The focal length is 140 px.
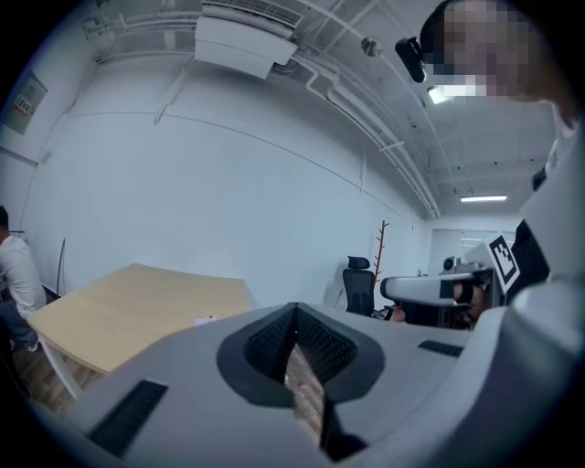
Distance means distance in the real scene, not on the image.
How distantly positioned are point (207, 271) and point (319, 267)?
1144 mm

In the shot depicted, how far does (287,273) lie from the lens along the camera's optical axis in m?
1.37

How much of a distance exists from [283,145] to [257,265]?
122.7cm

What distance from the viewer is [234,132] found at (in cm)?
105.2

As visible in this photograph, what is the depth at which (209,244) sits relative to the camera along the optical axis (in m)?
1.03

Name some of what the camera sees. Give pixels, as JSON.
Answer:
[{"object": "holder", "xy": [206, 320]}]

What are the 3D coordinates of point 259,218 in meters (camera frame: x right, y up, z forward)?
(-0.313, 0.147, 1.217)

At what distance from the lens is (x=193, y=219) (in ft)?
3.16

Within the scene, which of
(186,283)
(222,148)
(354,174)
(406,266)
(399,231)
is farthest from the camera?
(406,266)

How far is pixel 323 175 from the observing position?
151.9 centimetres

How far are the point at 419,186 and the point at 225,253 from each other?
3.42 metres

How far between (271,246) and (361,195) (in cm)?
148.2

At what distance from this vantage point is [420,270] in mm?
3467

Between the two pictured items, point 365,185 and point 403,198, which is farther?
point 403,198

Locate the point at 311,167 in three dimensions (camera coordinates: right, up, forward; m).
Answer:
(0.193, 0.743, 1.443)

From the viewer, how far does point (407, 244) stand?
2.75m

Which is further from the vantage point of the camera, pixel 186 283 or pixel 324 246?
pixel 324 246

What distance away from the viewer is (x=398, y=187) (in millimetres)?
2456
